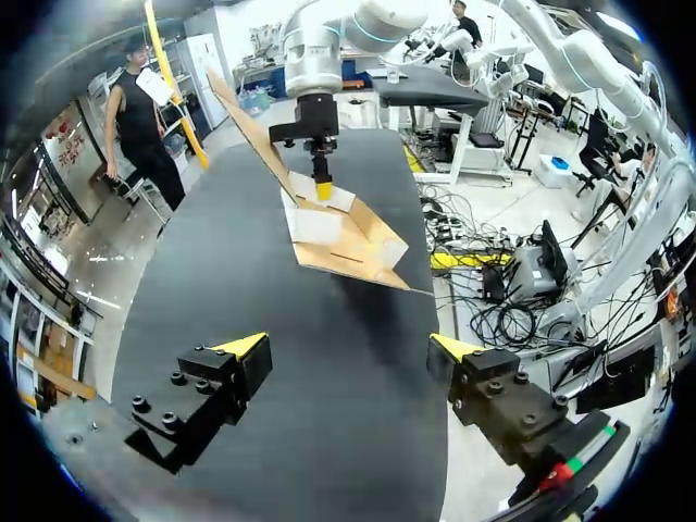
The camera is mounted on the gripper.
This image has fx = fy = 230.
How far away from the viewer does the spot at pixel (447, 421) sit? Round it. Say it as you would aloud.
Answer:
Twenty-three centimetres
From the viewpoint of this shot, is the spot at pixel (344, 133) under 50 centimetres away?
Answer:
No
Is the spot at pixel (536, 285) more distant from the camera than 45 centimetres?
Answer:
Yes
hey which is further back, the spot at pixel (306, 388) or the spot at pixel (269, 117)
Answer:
The spot at pixel (269, 117)
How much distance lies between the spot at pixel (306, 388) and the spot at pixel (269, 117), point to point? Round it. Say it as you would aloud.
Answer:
Three hundred seventy-two centimetres
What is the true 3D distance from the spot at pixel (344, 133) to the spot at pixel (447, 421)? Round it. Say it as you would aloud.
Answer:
Seventy-nine centimetres
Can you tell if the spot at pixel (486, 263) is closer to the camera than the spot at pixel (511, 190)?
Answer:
Yes
